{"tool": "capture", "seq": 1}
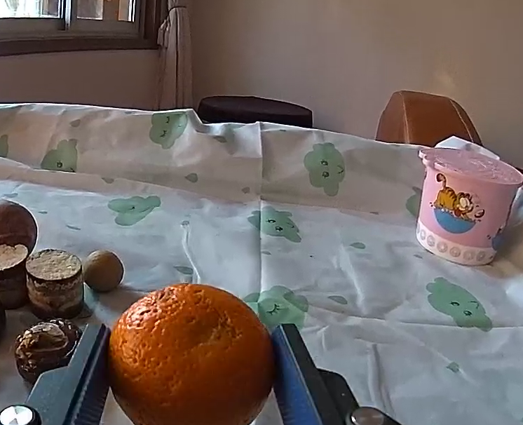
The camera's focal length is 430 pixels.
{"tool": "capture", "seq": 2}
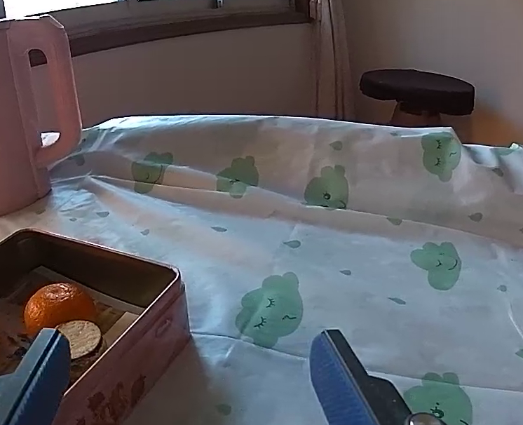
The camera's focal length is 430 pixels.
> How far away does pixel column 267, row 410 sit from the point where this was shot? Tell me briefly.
Around 0.210 m.
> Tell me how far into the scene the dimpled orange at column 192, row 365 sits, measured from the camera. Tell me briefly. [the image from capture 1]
Roughly 0.095 m.
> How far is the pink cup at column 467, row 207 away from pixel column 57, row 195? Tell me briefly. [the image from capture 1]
0.370 m
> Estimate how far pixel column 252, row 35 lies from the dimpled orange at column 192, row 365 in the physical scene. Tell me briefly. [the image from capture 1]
Roughly 2.593 m in a straight line.
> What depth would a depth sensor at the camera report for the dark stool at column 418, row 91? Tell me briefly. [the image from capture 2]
Roughly 1.869 m from the viewpoint.
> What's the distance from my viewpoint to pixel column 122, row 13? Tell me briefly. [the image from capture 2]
Estimated at 1.348 m.
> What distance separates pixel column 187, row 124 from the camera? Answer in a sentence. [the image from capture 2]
I'd say 0.478 m.
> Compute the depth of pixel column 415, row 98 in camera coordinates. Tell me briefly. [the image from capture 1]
About 1.426 m from the camera.
